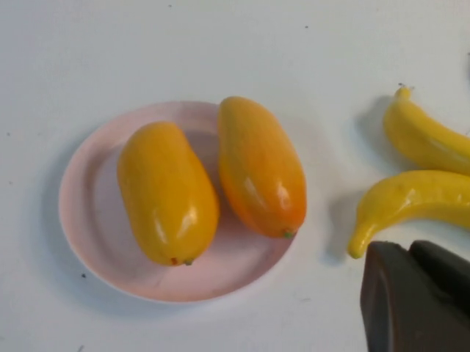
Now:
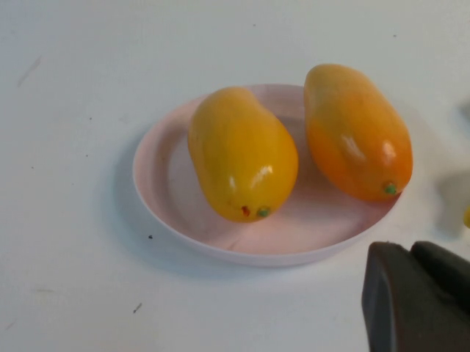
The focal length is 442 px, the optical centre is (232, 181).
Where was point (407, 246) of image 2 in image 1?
[302, 272]
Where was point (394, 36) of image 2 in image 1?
[307, 26]
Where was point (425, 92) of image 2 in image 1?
[329, 100]
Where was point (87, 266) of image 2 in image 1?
[28, 310]
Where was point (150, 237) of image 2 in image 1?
[82, 275]
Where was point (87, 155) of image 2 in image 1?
[10, 182]
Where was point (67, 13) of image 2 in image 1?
out of view
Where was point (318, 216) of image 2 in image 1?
[231, 246]
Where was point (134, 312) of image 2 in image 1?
out of view
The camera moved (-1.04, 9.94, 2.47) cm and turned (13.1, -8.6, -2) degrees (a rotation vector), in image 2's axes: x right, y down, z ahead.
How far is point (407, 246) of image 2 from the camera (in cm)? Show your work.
Match in image 1: (302, 272)
Lens distortion: small
With the camera's turn undone = (302, 272) rotated by (-13.1, 8.6, 2) degrees = (376, 395)
Shift in y = 395 - 246 = 149 px
Pixels from centre = 395 - 181 = 214 px
Depth = (focal length * move down - pixels from centre * move ahead) / shift = (442 * 9.94 - 214 * 2.47) / 149 = (4393.48 - 528.58) / 149 = 3864.9 / 149 = 25.9 cm
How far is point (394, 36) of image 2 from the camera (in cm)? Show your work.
Match in image 1: (307, 26)
Lens distortion: small
With the camera's turn undone = (307, 26) rotated by (-13.1, 8.6, 2) degrees = (376, 133)
Shift in y = 133 - 36 = 97 px
Pixels from centre = 133 - 181 = -48 px
Depth = (focal length * move down - pixels from centre * move ahead) / shift = (442 * 9.94 - (-48) * 2.47) / 97 = (4393.48 - (-118.56)) / 97 = 4512.04 / 97 = 46.5 cm
